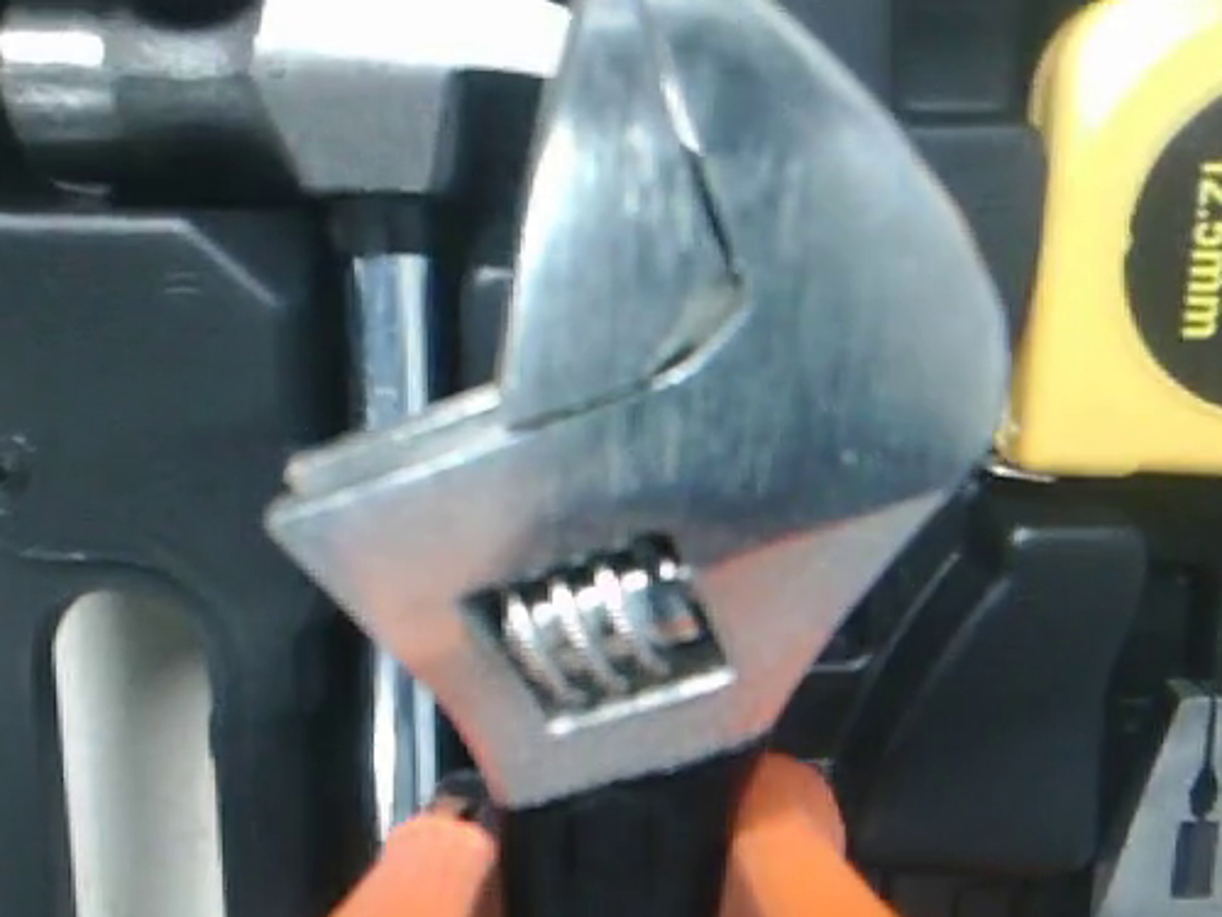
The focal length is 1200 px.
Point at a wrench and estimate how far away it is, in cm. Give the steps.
Pixel: (646, 468)
Opposite edges: (422, 677), (881, 107)
Size in the image = sqrt((881 - 422)**2 + (677 - 107)**2) = 732 px
True size ~ 5.4 cm
Distance = focal length * true size / size in the image = 1200 * 5.4 / 732 = 8.9 cm
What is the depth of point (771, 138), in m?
0.080
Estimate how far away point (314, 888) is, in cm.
12.4
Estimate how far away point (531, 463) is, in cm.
8.7
